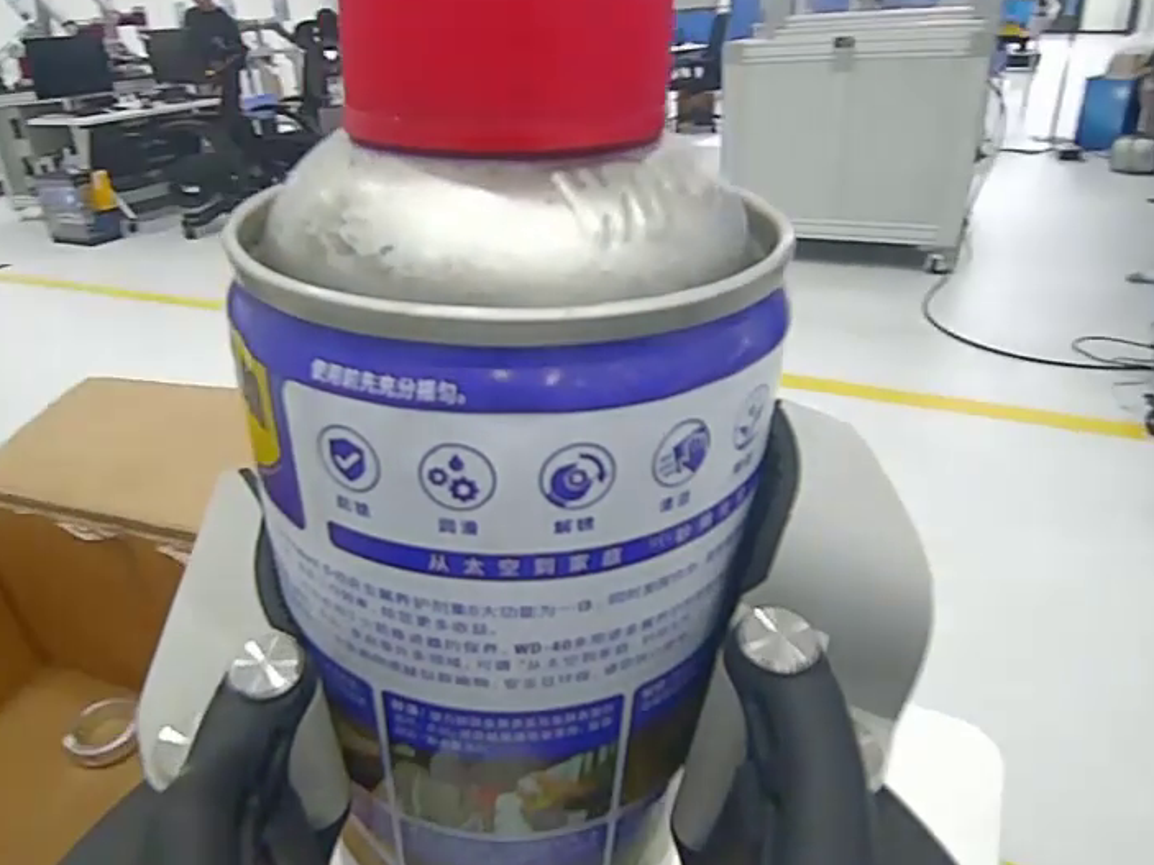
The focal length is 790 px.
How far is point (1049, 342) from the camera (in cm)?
237.9
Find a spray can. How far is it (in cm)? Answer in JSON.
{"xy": [512, 322], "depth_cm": 6.7}
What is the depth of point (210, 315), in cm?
307.3
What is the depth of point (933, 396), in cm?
214.6
